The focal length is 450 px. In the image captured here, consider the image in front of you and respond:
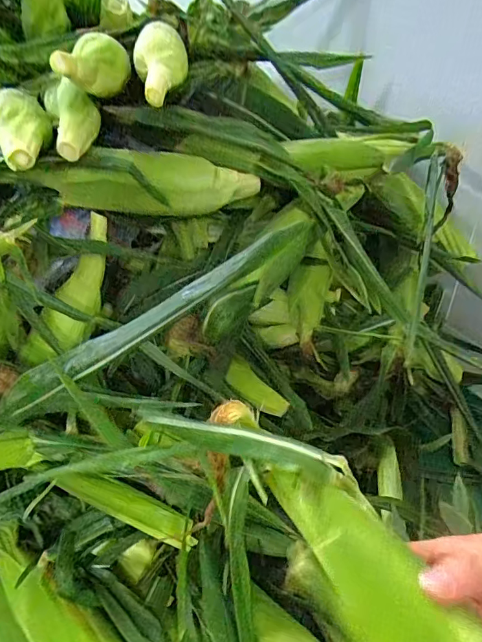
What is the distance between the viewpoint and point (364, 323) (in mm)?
559

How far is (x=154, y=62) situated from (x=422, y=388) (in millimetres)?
517

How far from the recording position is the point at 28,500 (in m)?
0.403

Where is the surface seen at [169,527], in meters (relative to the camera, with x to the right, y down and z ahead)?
(-0.067, 0.195, 0.408)

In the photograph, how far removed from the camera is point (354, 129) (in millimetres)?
611

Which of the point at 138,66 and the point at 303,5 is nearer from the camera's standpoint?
the point at 138,66

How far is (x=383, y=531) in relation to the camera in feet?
0.810

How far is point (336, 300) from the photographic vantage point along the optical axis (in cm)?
63.0

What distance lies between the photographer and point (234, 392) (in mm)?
485

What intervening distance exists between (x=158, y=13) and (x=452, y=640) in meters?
0.710

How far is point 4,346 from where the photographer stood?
1.619 ft

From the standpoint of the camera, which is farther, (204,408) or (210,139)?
(210,139)

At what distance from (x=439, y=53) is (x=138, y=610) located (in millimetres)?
930

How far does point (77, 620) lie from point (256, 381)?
277 millimetres

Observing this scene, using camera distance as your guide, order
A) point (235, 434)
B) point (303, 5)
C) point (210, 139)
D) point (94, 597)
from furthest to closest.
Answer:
point (303, 5), point (210, 139), point (94, 597), point (235, 434)

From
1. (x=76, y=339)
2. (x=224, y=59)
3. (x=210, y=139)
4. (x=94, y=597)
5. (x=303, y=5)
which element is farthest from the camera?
(x=303, y=5)

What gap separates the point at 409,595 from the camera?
0.713 ft

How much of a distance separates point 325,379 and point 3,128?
16.89 inches

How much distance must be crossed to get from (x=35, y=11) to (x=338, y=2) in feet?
1.448

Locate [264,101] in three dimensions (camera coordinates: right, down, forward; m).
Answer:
(0.034, -0.295, 0.655)

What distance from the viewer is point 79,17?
0.720m

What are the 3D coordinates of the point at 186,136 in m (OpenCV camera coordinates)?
(-0.064, -0.216, 0.572)

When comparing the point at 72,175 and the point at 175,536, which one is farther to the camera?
the point at 72,175
